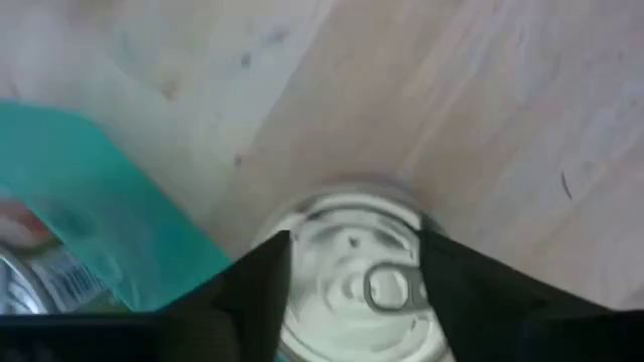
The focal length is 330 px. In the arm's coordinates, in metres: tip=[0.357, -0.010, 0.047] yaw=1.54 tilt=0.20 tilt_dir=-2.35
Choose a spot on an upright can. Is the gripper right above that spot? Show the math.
Upright can: at (354, 282)
Spot straight below the gripper: (361, 197)
Gap right in the image ≈ -0.002 m
Gap up in the image ≈ -0.051 m
Image right, in the arm's axes = (cos(yaw), sin(yaw)) = (cos(1.54), sin(1.54)) = (0.031, 1.000)
Image up, in the arm's axes = (-sin(yaw), cos(yaw)) = (-1.000, 0.031)
Move = gap right × image right + gap up × image up = -0.002 × (0.031, 1.000) + (-0.051) × (-1.000, 0.031) = (0.051, -0.004) m
Target = tip + move = (0.357, -0.010) + (0.051, -0.004) = (0.408, -0.014) m
Distance to move = √(0.051² + (-0.004)²) = 0.051 m
Lined up (within 0.02 m)? 0.051 ≥ 0.02, so no
